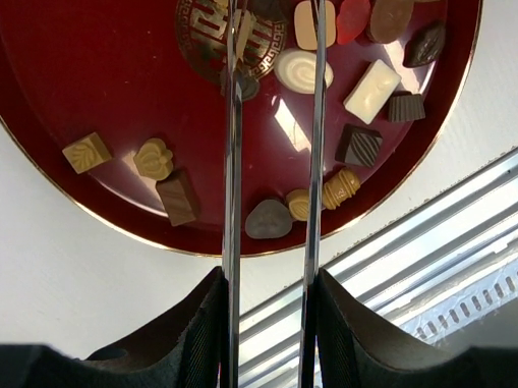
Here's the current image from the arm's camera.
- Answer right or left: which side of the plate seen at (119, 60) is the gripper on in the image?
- right
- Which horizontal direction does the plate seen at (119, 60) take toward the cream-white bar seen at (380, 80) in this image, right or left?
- right
